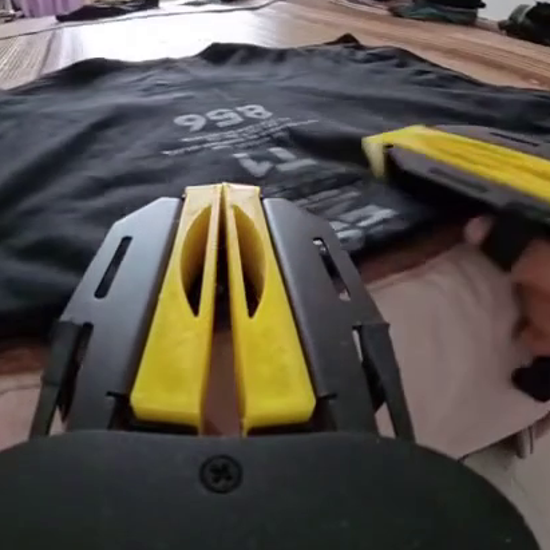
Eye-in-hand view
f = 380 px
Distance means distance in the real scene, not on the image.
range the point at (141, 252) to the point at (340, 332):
52 mm
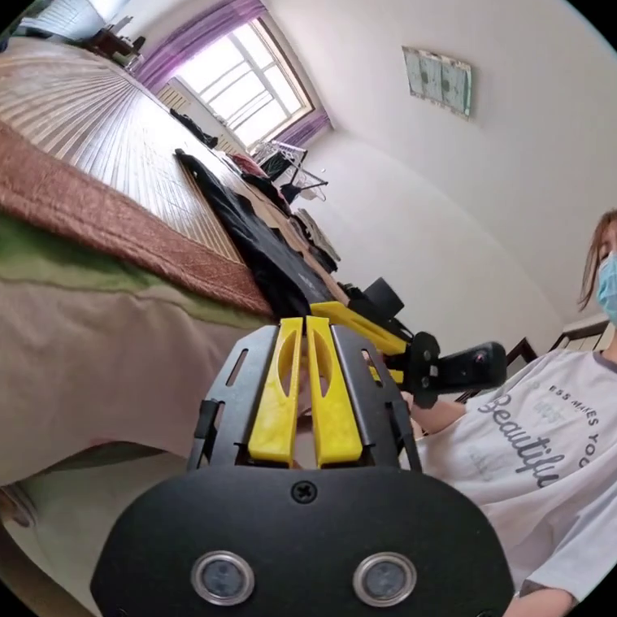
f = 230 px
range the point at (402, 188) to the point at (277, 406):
4008 mm
